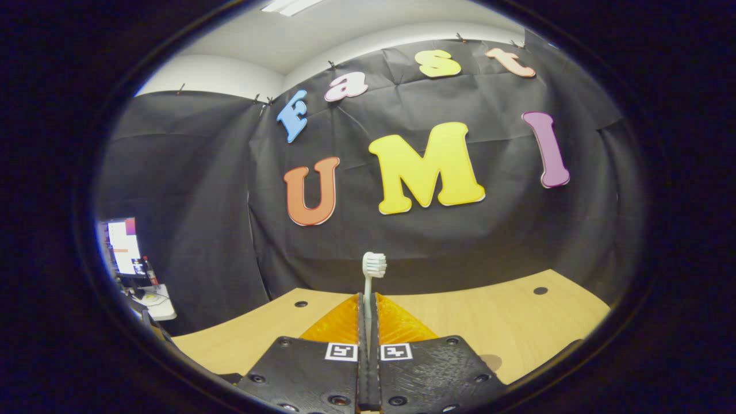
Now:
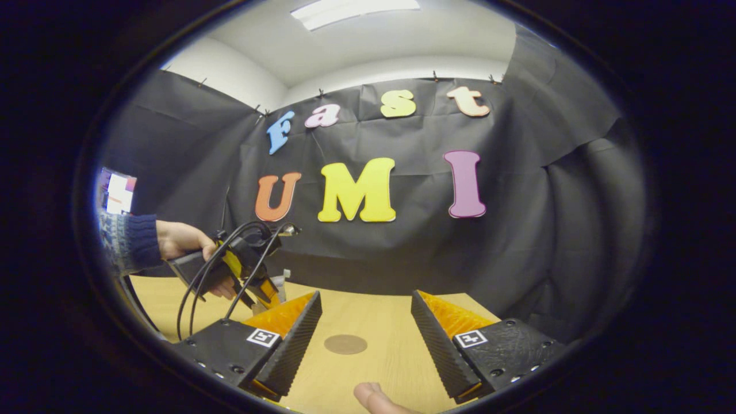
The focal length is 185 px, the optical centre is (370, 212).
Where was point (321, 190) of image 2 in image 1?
[375, 173]
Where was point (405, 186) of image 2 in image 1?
[485, 155]
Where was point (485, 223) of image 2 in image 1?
[566, 192]
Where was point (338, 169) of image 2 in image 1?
[393, 142]
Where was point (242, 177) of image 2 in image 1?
[262, 177]
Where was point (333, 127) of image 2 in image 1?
[365, 95]
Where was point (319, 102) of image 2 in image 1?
[334, 74]
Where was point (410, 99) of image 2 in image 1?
[449, 58]
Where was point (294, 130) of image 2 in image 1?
[312, 109]
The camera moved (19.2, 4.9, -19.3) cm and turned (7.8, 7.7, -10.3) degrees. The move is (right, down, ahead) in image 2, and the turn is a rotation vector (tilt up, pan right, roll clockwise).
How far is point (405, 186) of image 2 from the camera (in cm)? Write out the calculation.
Same point in image 1: (485, 155)
Lens distortion: too large to triangulate
Depth by eye ≈ 74.8 cm
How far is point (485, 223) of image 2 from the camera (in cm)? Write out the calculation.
Same point in image 1: (566, 192)
Lens distortion: too large to triangulate
Depth by eye ≈ 62.7 cm
